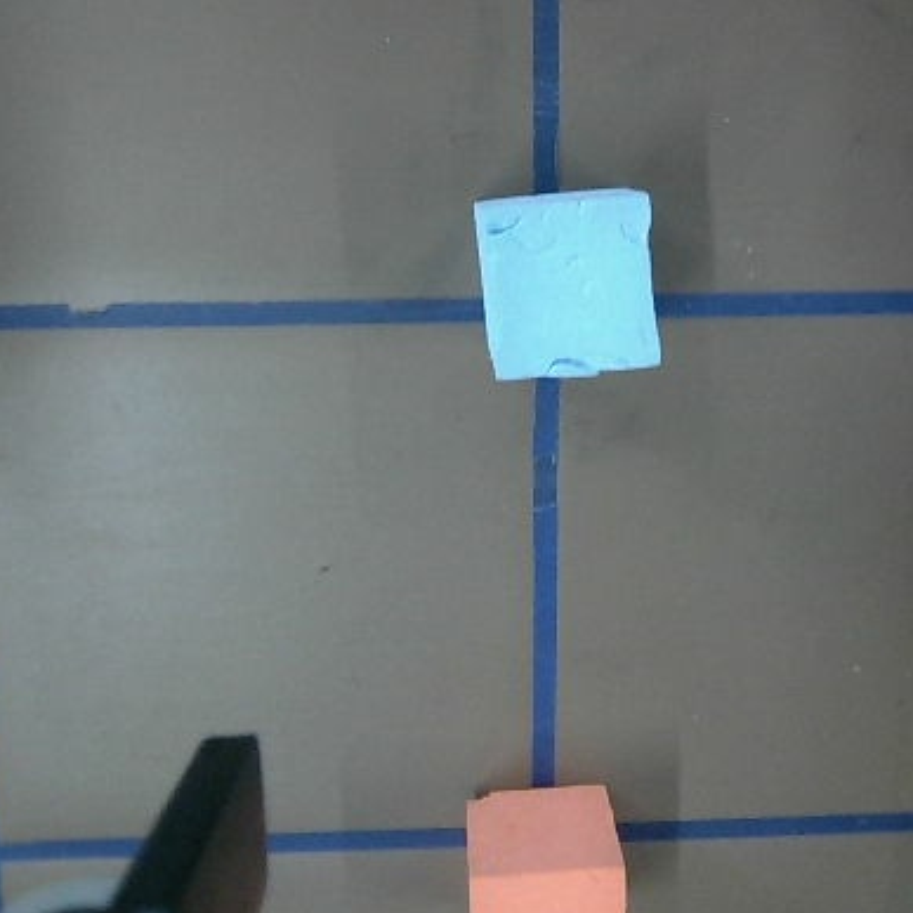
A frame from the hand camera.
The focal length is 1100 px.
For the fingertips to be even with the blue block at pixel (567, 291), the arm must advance 22.8 cm.
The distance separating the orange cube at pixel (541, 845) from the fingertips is 31.8 cm.
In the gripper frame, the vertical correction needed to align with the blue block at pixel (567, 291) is 5.5 cm up.
